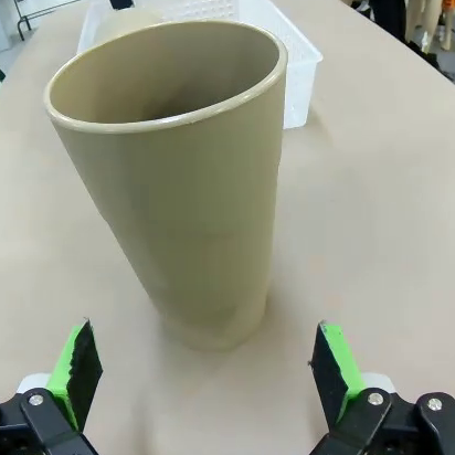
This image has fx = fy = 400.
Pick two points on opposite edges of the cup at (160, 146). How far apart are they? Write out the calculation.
Physical size ≈ 13.1 cm
Edges: (151, 298), (169, 22)
Size in pixels = √((169 - 151)² + (298 - 22)²) = 277 px
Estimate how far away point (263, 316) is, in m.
0.23
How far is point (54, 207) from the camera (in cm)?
33.2
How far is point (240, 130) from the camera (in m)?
0.12
